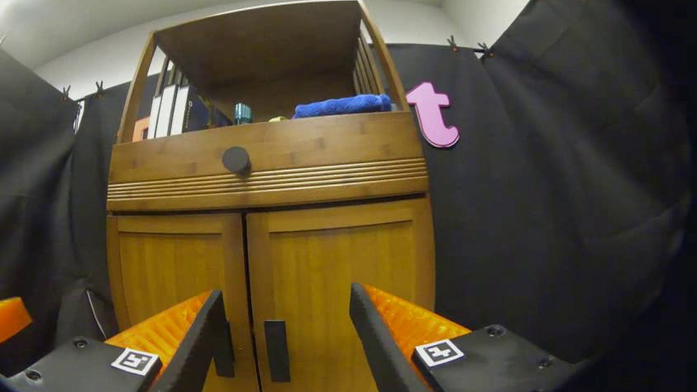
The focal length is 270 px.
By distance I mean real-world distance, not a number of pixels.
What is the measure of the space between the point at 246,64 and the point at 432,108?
2.264 ft

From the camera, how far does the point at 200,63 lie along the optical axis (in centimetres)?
64.2

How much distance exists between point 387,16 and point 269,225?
206.7 centimetres

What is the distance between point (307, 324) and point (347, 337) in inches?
2.61

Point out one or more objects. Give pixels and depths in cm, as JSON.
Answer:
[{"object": "shoe cabinet", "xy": [269, 203], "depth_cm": 36.8}, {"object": "folded blue cloth", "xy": [341, 106], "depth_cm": 45.0}, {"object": "dark vertical handle", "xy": [277, 351], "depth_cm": 32.6}, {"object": "round dark knob", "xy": [236, 160], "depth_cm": 34.2}]

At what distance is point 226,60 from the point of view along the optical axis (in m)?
0.668

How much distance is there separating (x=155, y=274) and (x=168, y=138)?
27.3 cm

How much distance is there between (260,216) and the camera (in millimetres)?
370

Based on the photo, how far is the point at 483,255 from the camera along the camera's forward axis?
84.9 centimetres

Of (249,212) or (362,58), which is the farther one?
(362,58)

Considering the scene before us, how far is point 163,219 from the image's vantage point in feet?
1.132

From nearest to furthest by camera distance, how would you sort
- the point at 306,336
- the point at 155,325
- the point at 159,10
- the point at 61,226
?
the point at 155,325, the point at 306,336, the point at 61,226, the point at 159,10

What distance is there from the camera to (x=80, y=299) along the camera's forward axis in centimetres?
56.8

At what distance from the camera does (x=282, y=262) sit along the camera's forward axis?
36.3 centimetres

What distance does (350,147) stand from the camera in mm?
402

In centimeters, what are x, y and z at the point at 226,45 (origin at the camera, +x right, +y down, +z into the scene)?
(-33.2, -51.2, 60.4)

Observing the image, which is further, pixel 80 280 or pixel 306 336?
pixel 80 280

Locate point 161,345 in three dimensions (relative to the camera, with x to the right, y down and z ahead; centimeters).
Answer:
(-6.9, 7.4, 7.2)
